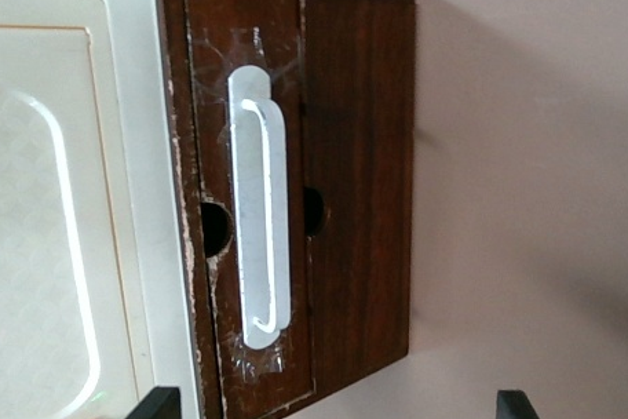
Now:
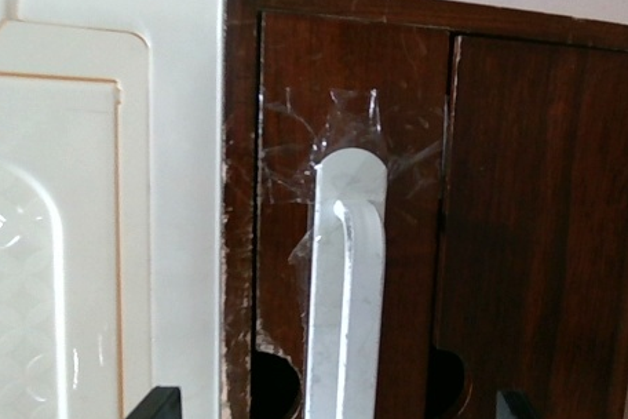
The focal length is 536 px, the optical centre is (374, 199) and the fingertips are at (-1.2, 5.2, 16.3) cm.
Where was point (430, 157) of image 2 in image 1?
[292, 68]
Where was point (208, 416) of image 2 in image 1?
[174, 251]
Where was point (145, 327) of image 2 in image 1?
[126, 197]
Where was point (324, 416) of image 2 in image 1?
[250, 237]
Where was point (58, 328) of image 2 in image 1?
[66, 205]
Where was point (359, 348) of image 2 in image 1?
[277, 182]
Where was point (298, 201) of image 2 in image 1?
[219, 102]
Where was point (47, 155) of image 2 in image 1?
[42, 83]
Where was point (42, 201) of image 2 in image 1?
[42, 117]
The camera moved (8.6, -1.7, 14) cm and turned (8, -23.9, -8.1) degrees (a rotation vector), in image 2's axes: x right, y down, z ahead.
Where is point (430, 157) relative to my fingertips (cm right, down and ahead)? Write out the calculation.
In image 1: (292, 68)
Lens distortion: small
With the camera's turn undone = (292, 68) rotated by (-8, 23.9, 8.1) degrees = (533, 149)
Shift in x = 533 - 430 = 103 px
Pixels from centre = 533 - 374 = 159 px
Depth = (focal length * move right - pixels from centre * move ahead) / shift = (536 * 8.6 - 159 * 14) / 103 = (4609.6 - 2226) / 103 = 2383.6 / 103 = 23.1 cm
Right of the camera = (x - centre x) * depth / focal length = (430 - 374) * 23.1 / 536 = 2.4 cm
Down from the camera = (y - centre y) * depth / focal length = (157 - 199) * 23.1 / 536 = -1.8 cm
From the fingertips = (right, down, depth) - fingertips = (2.4, -1.8, 23.1) - (-1.2, 5.2, 16.3) = (3.6, -7.0, 6.8) cm
Would the fingertips close on that exact spot? no
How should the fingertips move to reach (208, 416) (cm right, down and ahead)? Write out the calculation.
In image 1: (174, 251)
Lens distortion: small
With the camera's turn undone = (174, 251) rotated by (-8, 23.9, 8.1) degrees = (394, 311)
Shift in x = 394 - 208 = 186 px
Pixels from centre = 394 - 374 = 20 px
Depth = (focal length * move right - pixels from centre * move ahead) / shift = (536 * 8.6 - 20 * 14) / 186 = (4609.6 - 280) / 186 = 4329.6 / 186 = 23.3 cm
Right of the camera = (x - centre x) * depth / focal length = (208 - 374) * 23.3 / 536 = -7.2 cm
Down from the camera = (y - centre y) * depth / focal length = (416 - 199) * 23.3 / 536 = 9.4 cm
From the fingertips = (right, down, depth) - fingertips = (-7.2, 9.4, 23.3) - (-1.2, 5.2, 16.3) = (-6.0, 4.2, 7.0) cm
Would the fingertips close on that exact spot? no
